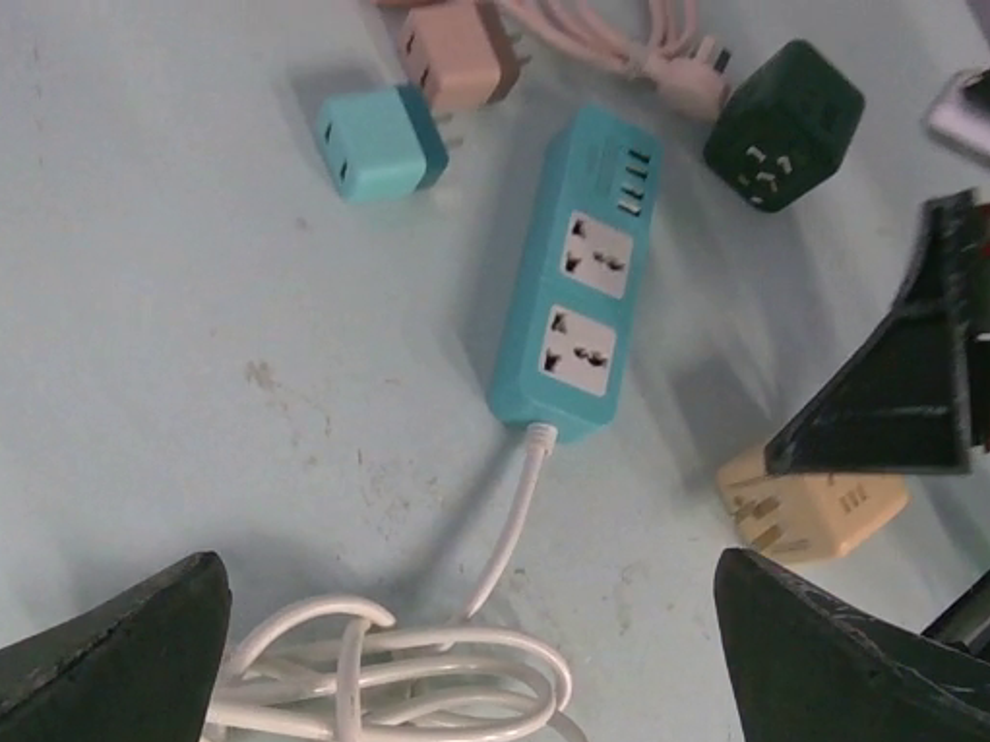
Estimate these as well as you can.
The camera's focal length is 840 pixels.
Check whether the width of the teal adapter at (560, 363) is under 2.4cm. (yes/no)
No.
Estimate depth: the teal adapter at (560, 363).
35.9cm.
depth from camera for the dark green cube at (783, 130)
42.3cm.
